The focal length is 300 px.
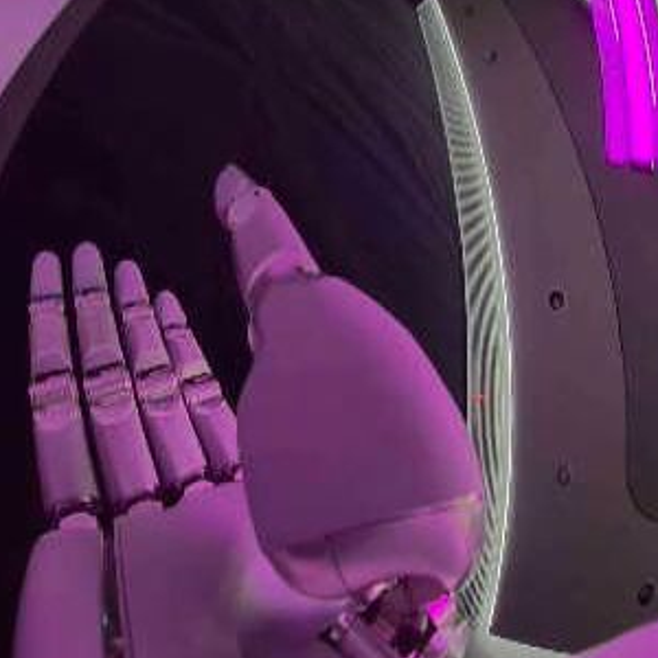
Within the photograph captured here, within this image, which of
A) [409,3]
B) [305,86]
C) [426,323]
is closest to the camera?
[305,86]

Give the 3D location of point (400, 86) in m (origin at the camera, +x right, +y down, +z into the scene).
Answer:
(0.453, -1.079, 1.444)

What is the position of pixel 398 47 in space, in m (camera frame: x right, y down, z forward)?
(0.514, -1.410, 1.538)

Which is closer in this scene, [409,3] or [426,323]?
[426,323]

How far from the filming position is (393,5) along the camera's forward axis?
1.65m

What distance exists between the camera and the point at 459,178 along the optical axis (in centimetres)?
169.9

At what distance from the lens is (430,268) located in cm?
138.0

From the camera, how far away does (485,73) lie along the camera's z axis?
1582mm

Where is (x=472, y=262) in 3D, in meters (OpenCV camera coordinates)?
(0.829, -0.289, 1.589)

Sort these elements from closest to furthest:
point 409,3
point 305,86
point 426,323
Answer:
point 305,86, point 426,323, point 409,3

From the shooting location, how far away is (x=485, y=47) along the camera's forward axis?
5.130ft

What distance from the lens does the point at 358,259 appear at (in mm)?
1046

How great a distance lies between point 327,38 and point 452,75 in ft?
3.90

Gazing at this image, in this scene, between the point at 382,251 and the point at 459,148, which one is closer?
the point at 382,251

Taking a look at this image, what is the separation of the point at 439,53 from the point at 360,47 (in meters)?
1.04

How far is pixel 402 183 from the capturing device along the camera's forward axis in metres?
1.30

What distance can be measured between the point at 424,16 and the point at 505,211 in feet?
5.25

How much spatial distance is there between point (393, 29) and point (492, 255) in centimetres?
131.1

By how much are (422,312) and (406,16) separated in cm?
191.5

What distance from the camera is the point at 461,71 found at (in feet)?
5.62

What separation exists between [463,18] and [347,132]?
1.71m

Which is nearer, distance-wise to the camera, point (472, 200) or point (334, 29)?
point (334, 29)

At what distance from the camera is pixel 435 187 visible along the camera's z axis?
1.53m
